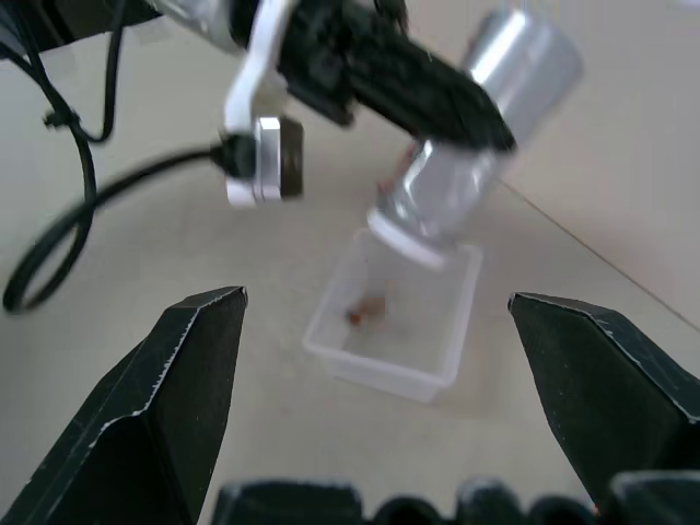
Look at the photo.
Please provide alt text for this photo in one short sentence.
A wrist camera view shows dark gripper jaws, a translucent plastic container on a pale surface, and blurred robotic equipment above.
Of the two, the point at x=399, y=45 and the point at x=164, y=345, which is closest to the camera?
the point at x=164, y=345
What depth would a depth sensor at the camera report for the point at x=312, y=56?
7.3 in
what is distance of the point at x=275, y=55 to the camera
7.2 in
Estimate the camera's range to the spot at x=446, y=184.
7.8 in
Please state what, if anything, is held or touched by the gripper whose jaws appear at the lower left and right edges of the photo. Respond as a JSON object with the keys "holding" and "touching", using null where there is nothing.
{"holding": null, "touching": null}
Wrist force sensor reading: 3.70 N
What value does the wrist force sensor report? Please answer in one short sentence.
The wrist force sensor reports 3.70 N.
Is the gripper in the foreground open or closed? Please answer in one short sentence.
The gripper is open.
